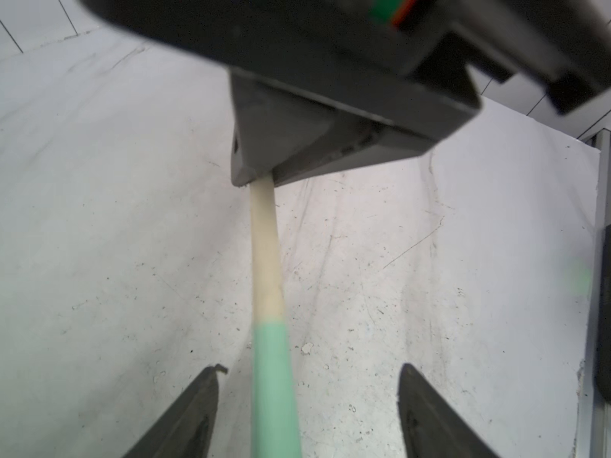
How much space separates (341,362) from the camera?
0.190 m

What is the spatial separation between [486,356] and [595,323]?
0.115 meters

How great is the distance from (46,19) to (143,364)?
498 millimetres

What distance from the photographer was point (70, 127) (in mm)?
275

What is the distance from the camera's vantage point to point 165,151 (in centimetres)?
27.3

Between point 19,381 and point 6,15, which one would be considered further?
point 6,15

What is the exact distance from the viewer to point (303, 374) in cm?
18.3

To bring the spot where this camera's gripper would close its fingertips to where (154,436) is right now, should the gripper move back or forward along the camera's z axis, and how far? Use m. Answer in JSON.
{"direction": "back", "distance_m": 0.033}

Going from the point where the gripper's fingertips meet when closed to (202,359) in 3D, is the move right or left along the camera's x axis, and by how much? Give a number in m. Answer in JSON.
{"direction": "left", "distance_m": 0.070}

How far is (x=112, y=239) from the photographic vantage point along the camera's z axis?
0.216 meters

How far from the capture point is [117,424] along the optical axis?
157mm

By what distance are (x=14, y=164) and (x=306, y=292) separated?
0.999 feet

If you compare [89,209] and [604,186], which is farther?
[604,186]

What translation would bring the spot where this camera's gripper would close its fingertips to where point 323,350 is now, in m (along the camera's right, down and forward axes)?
(0.016, 0.034, 0.097)

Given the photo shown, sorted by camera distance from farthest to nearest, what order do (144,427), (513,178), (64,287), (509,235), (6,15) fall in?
(6,15)
(513,178)
(509,235)
(64,287)
(144,427)

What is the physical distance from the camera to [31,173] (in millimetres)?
240

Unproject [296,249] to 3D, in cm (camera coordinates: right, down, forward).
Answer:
(-0.8, 1.7, 23.2)

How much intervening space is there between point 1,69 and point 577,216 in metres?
0.696

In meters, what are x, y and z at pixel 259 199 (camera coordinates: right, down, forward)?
(-0.018, -0.011, 0.102)

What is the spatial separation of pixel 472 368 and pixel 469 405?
24 millimetres

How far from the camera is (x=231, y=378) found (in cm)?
17.6

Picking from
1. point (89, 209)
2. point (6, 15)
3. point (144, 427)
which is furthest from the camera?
point (6, 15)

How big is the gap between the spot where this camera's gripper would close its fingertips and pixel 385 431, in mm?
121

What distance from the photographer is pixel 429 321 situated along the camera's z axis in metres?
0.212

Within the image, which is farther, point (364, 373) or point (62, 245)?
point (62, 245)

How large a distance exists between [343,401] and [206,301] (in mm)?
121

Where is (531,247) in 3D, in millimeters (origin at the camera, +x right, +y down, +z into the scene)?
(225, 17, 263)
